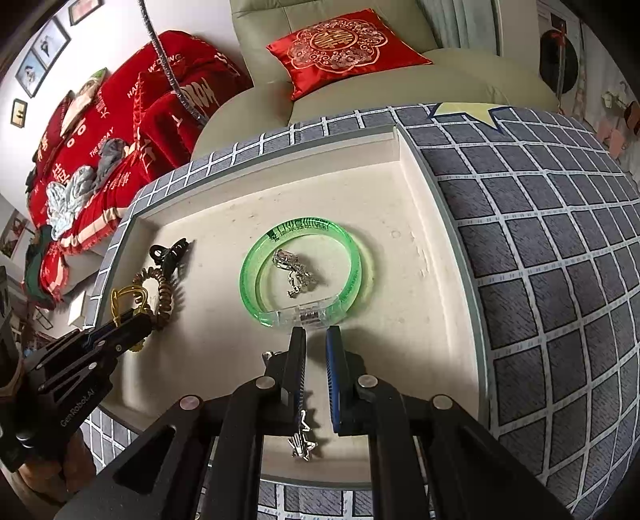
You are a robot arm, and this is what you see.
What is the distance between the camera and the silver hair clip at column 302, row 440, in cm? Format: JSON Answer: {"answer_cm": 10.6}
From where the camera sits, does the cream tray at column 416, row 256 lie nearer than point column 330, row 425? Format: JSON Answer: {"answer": false}
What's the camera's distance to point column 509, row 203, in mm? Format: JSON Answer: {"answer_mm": 131}
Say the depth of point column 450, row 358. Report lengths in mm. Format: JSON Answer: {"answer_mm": 106}
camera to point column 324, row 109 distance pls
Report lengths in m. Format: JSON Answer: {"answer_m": 0.451}
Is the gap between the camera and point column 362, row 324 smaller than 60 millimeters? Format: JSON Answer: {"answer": false}
